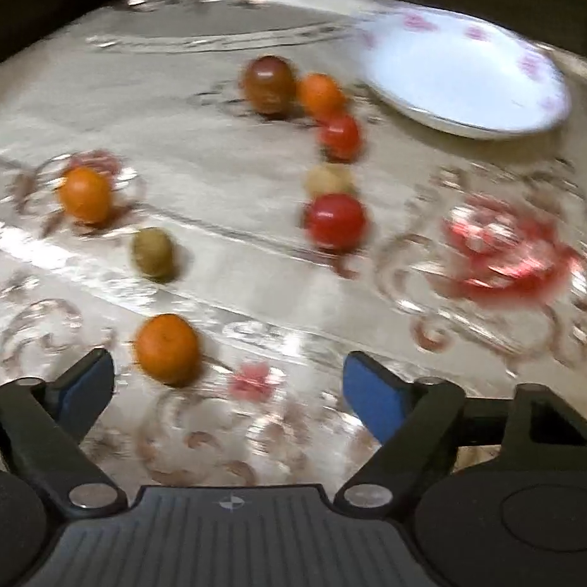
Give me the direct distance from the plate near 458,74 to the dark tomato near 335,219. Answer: 21.3 cm
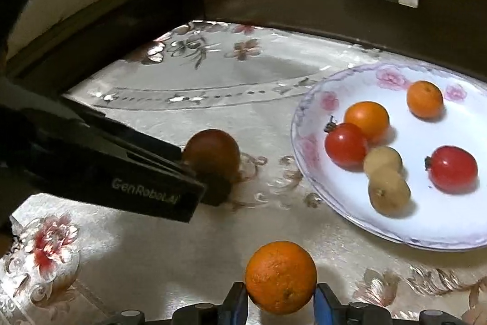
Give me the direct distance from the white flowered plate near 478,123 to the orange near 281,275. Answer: 21.5 cm
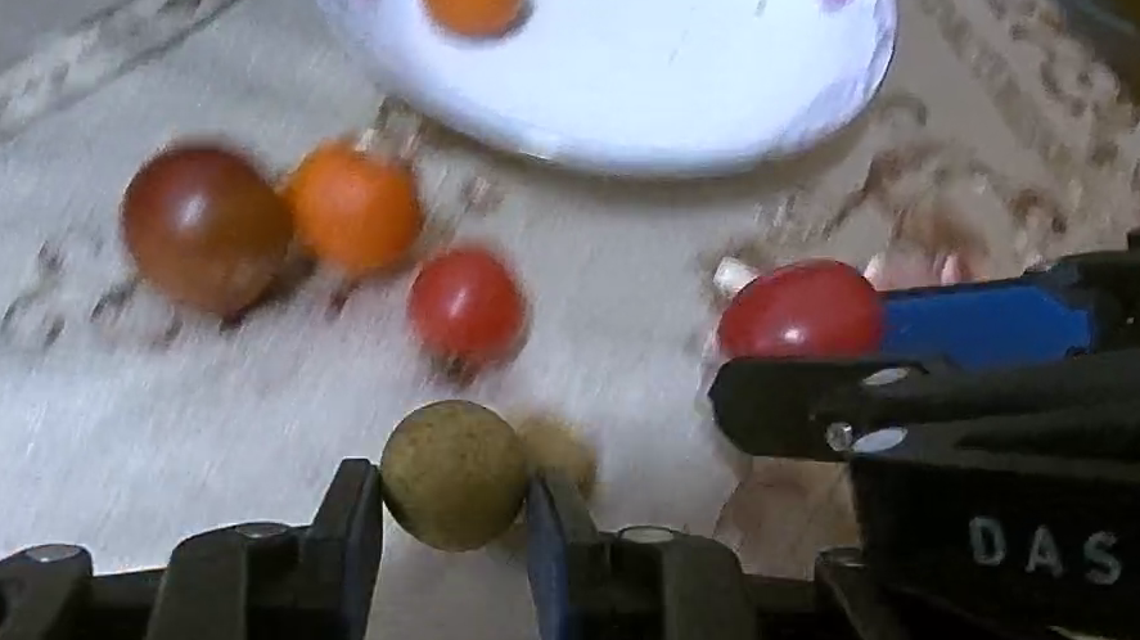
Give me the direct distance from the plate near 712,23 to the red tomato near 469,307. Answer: 14.9 cm
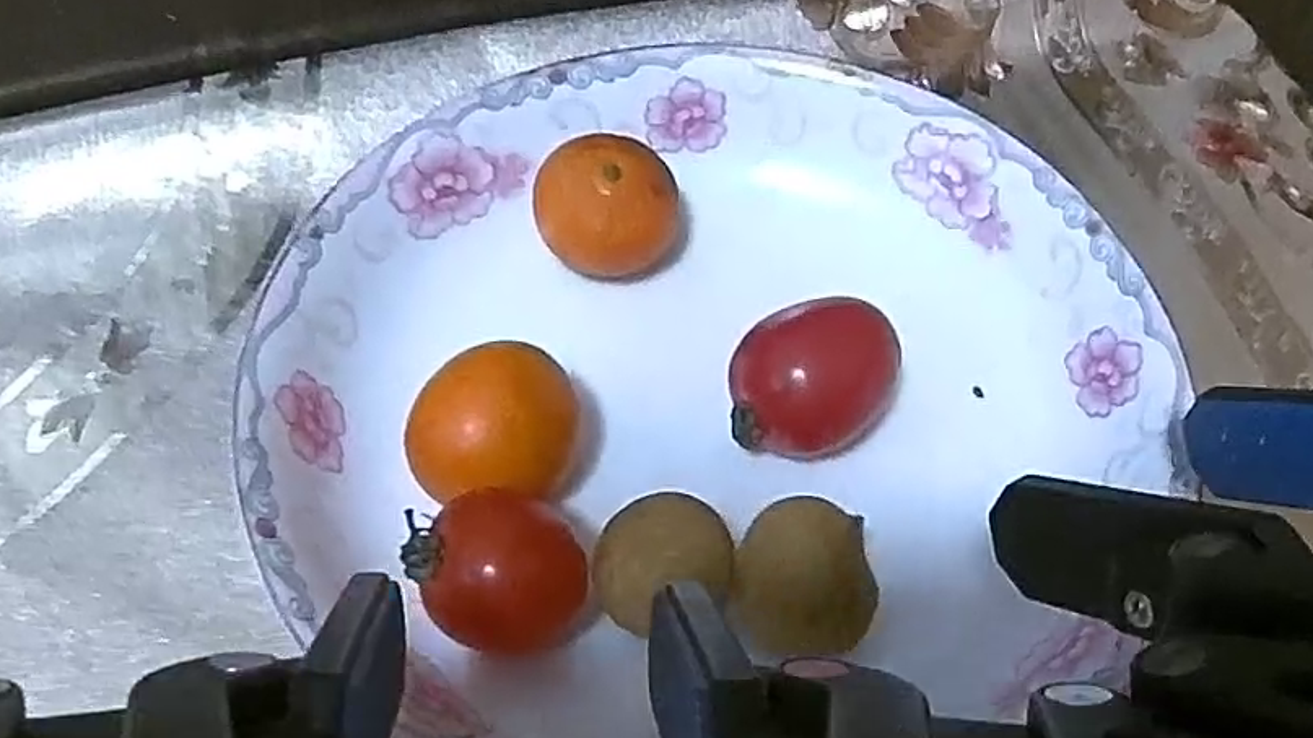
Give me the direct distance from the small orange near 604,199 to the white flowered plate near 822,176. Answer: 5.5 cm
